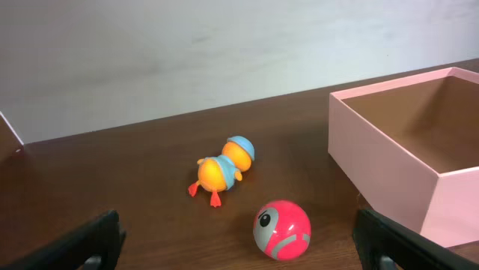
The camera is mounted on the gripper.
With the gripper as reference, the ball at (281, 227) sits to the right.
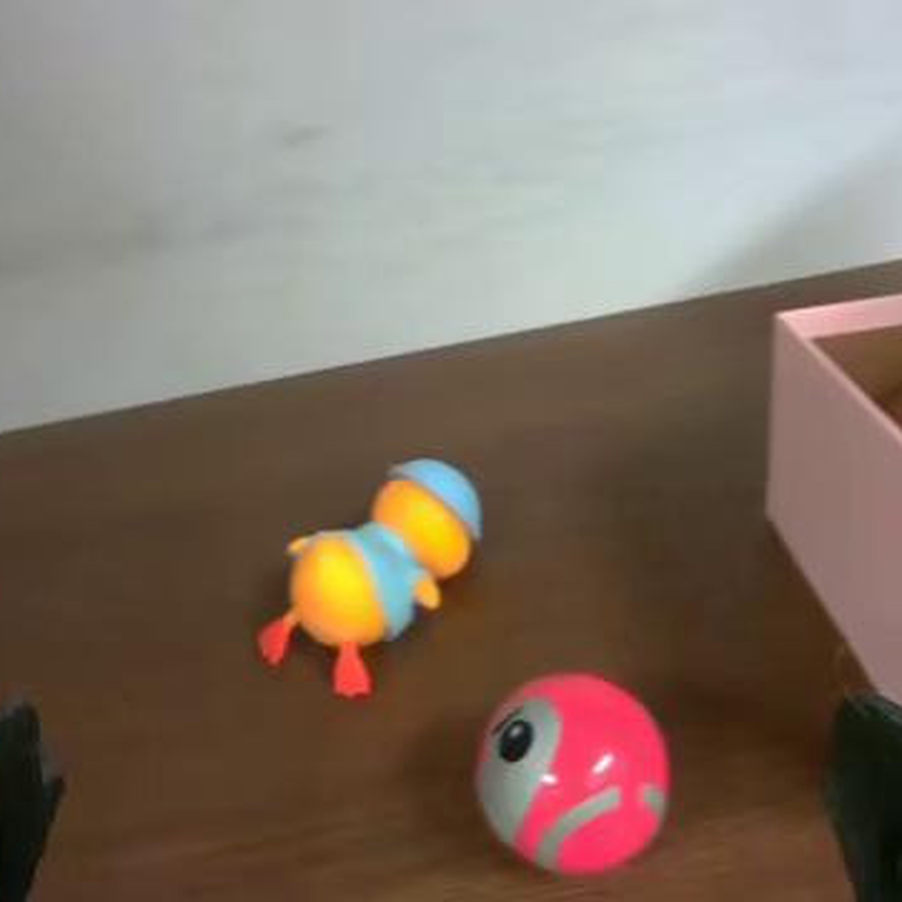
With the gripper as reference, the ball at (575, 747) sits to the right.
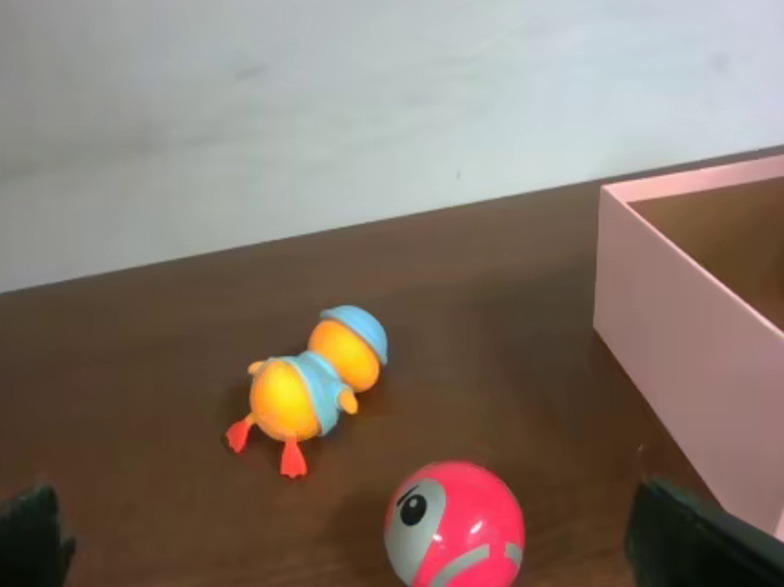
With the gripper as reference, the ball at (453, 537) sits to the right.
